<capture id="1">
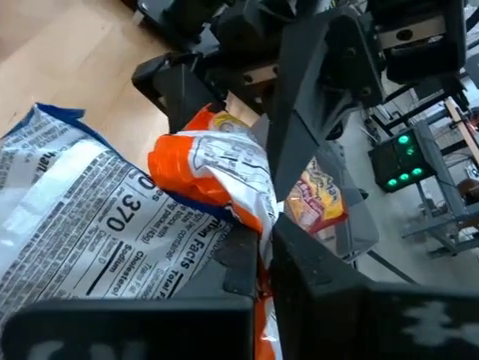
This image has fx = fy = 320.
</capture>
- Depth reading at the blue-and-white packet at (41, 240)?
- 3.8 inches.
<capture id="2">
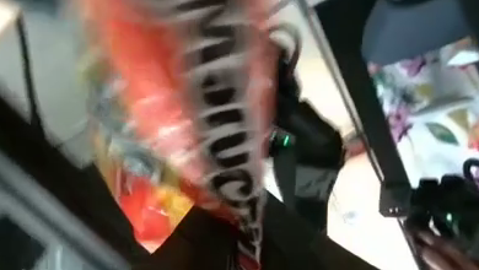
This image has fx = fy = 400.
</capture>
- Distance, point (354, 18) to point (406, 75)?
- 13.5 inches.
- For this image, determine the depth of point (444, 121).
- 67.6 inches.
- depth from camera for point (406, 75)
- 71.2 inches.
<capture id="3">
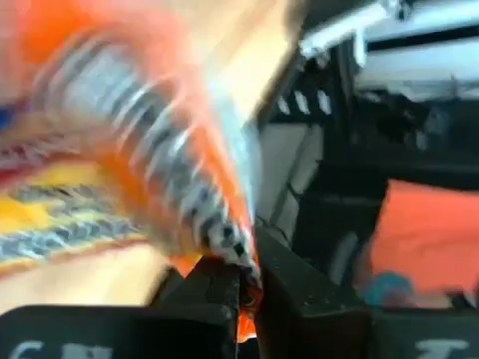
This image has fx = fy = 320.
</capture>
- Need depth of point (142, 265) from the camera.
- 9.6 inches.
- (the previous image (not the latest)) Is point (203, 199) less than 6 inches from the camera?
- Yes.
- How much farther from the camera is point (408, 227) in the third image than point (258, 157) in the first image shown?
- 86.9 inches.
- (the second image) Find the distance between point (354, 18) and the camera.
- 68.9 inches.
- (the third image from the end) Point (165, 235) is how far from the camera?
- 4.1 inches.
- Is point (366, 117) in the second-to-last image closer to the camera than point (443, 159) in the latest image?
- Yes.
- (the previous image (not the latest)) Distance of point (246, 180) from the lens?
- 3.3 inches.
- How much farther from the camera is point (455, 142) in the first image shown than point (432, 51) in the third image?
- 29.2 inches.
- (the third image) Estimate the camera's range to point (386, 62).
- 117.3 inches.
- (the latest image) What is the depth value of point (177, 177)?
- 3.4 inches.
